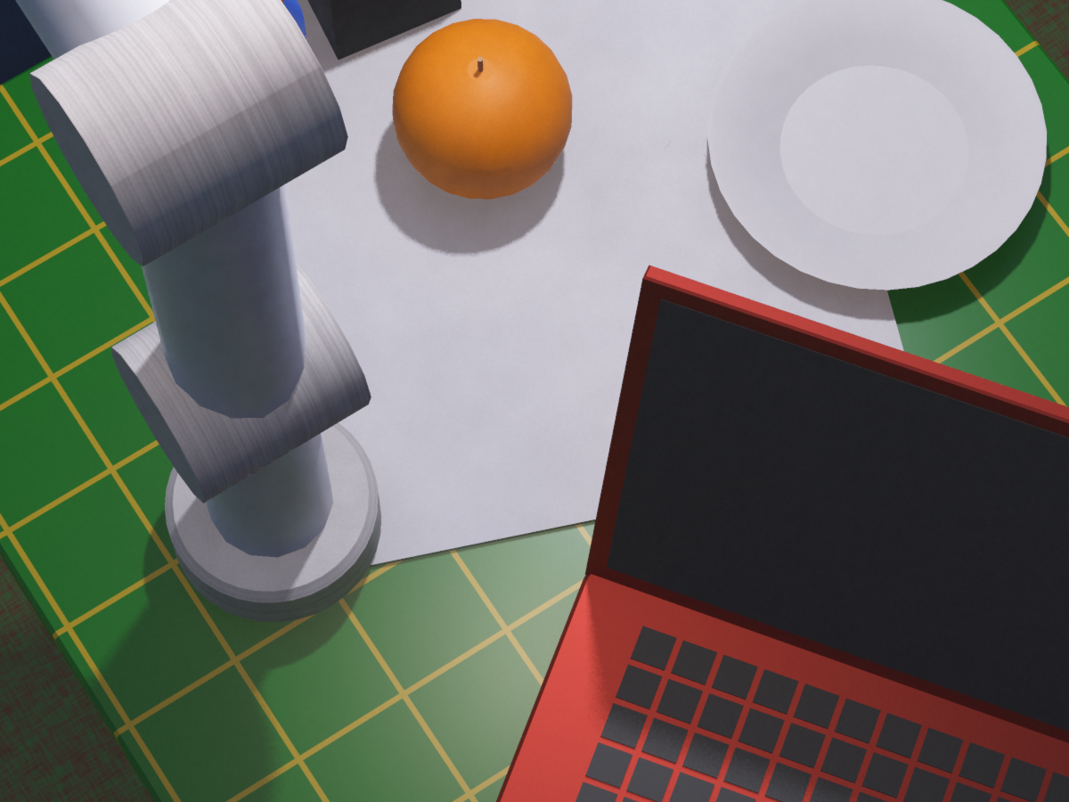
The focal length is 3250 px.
Along the camera's viewing axis, the plate at column 877, row 140 is 1.53 meters out.
The depth at the surface at column 704, row 708 is 1.42 meters.
Looking through the camera, the surface at column 445, row 597 is about 1.46 meters away.
The photo places the surface at column 841, row 94 at a depth of 1.54 meters.
